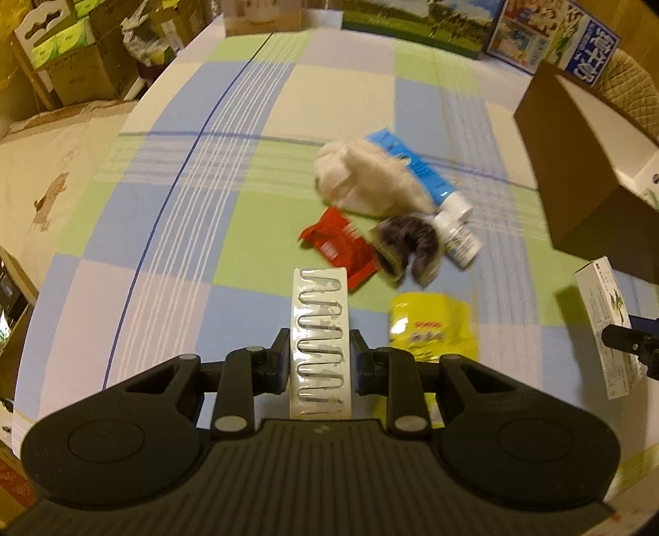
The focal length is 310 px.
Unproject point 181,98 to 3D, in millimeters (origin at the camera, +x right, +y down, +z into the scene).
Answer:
(-188, -219, 339)

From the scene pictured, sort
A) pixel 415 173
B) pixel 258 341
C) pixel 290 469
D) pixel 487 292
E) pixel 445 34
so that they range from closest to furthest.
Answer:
1. pixel 290 469
2. pixel 258 341
3. pixel 487 292
4. pixel 415 173
5. pixel 445 34

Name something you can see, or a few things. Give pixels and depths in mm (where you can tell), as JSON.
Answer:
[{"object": "dark hair tie", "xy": [406, 243]}, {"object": "small white bottle", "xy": [457, 239], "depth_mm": 239}, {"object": "white cloth wad", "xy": [363, 177], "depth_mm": 232}, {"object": "yellow packet", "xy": [433, 325], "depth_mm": 205}, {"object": "checked cloth", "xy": [205, 205], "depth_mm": 267}, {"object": "blue tube", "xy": [416, 164], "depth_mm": 294}]

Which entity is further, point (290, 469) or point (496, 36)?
point (496, 36)

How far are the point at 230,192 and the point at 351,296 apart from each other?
0.15m

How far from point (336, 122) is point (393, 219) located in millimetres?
162

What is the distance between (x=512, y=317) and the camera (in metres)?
0.23

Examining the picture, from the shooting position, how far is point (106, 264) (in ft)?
0.77

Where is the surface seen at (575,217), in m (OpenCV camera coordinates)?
(0.259, -0.046, 0.233)

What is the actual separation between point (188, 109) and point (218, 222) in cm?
18.9

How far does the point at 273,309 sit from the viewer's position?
9.00 inches

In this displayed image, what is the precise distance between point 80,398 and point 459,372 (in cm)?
27.3

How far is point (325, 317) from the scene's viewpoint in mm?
142

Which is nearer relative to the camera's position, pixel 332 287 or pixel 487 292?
pixel 332 287

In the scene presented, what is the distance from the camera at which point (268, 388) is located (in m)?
0.10

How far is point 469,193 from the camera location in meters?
0.29

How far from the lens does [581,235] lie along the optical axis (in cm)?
23.7

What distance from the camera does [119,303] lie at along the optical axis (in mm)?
219
